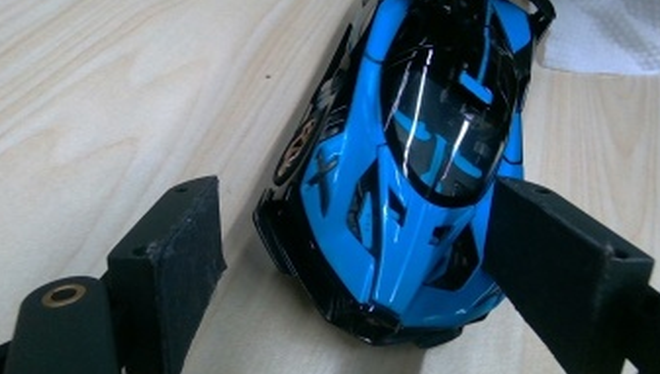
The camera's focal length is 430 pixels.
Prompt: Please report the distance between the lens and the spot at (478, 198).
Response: Approximately 0.097m.

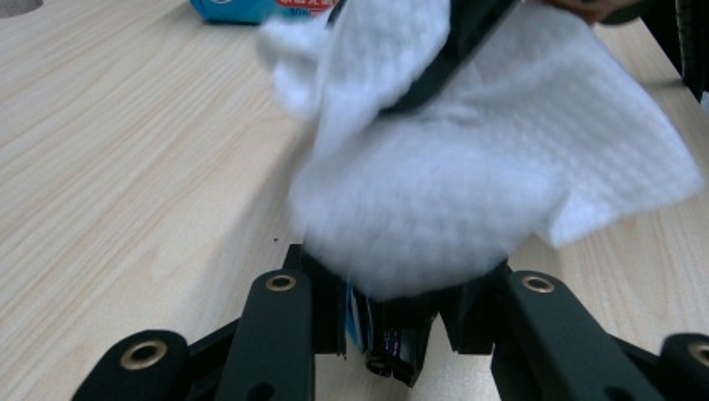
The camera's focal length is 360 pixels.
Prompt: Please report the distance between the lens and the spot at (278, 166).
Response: Approximately 0.177m.

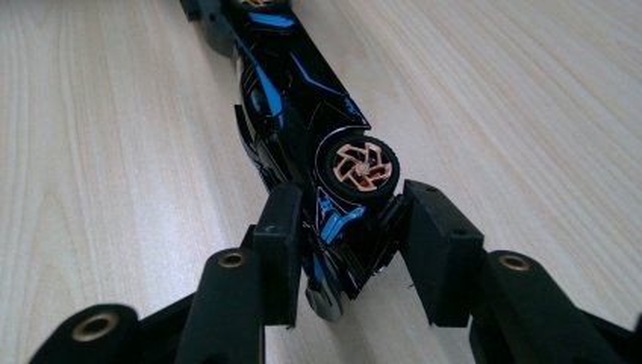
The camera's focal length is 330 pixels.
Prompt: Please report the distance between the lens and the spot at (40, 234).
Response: Approximately 0.151m.

